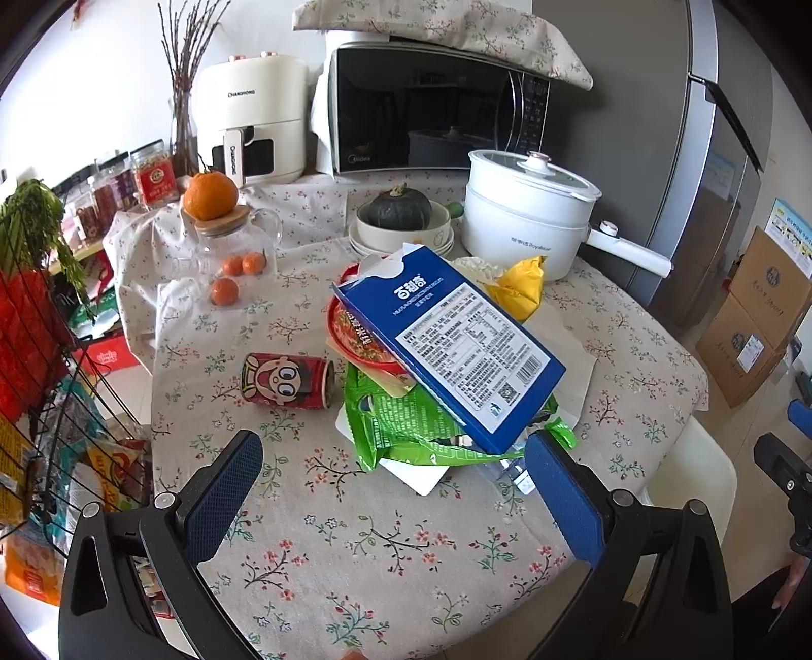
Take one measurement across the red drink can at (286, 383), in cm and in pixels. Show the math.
Real size ~ 4.9 cm
Edge pixels: (285, 407), (289, 354)
Apparent size = sqrt((289 - 285)**2 + (407 - 354)**2) = 53 px
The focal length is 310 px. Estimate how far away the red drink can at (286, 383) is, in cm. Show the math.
Depth = focal length * real size / apparent size = 310 * 4.9 / 53 = 28.7 cm
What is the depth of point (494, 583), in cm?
18.5
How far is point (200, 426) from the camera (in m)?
0.273
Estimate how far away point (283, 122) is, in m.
0.461
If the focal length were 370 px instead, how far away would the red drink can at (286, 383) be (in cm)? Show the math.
Depth = focal length * real size / apparent size = 370 * 4.9 / 53 = 34.2 cm
